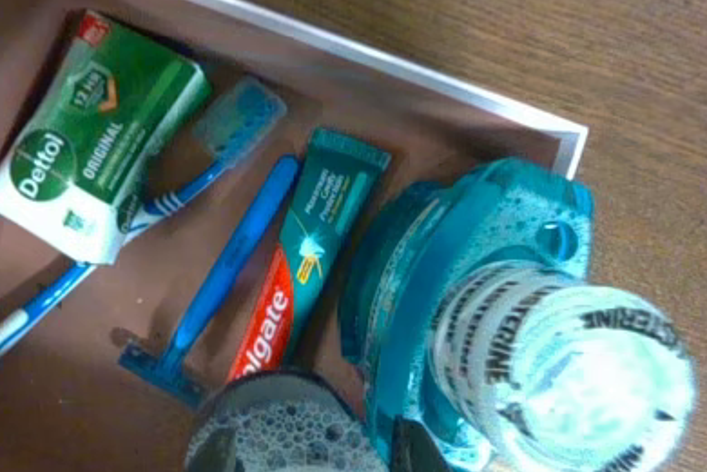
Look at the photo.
Operator: For moving the mouthwash bottle seen at [530, 358] to the green packet seen at [125, 93], state the direction in the image: up or down.
A) down
B) up
Robot: B)
Operator: Consider the green packet seen at [125, 93]. Is the mouthwash bottle seen at [530, 358] to its right or its left in the image?
A) right
B) left
Robot: A)
Operator: The green packet seen at [125, 93] stays put while the mouthwash bottle seen at [530, 358] is moved to it. Is that move closer to the camera or farther from the camera?
A) farther
B) closer
Robot: A)
Operator: Based on the image, is the green packet seen at [125, 93] more than 2 cm across?
A) No
B) Yes
Robot: B)
